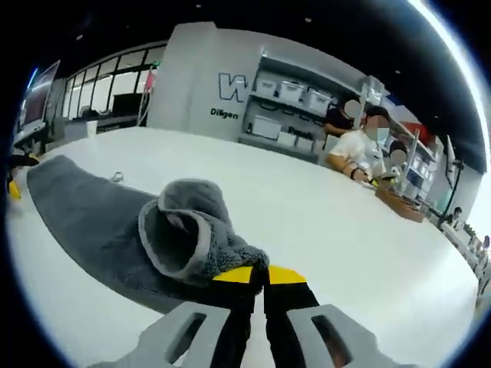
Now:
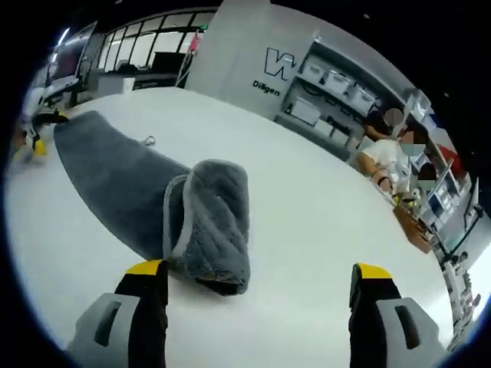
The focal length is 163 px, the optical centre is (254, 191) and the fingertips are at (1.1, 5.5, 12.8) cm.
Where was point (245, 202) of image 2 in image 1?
[225, 216]
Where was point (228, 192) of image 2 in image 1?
[204, 210]
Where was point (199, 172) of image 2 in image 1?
[171, 194]
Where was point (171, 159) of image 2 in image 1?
[140, 190]
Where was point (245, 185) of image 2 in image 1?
[221, 200]
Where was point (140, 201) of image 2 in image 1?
[115, 234]
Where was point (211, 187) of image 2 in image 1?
[186, 206]
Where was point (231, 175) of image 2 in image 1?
[203, 192]
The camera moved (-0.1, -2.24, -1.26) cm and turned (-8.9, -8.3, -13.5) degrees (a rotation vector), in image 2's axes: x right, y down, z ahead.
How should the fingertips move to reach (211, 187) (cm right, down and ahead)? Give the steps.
Match in image 1: (186, 206)
Lens distortion: small
Without the rotation = (186, 206) rotated by (8.9, 8.3, 13.5) degrees = (213, 168)
Disparity in y = 168 − 187 = -19 px
Pixels from centre = 168 − 191 = -23 px
Depth = (focal length × move down − pixels from centre × move ahead) / disparity = (163 × (-2.24) − (-23) × (-1.26)) / (-19) = (-365.12 − 28.98) / (-19) = -394.1 / (-19) = 20.7 cm
Right of the camera = (x − centre x) × depth / focal length = (211 − 254) × 20.7 / 163 = -5.5 cm
Down from the camera = (y − centre y) × depth / focal length = (187 − 191) × 20.7 / 163 = -0.5 cm
Offset = (right, down, depth) − fingertips = (-5.5, -0.5, 20.7) − (1.1, 5.5, 12.8) = (-6.6, -6.0, 7.9) cm
Between the fingers? no
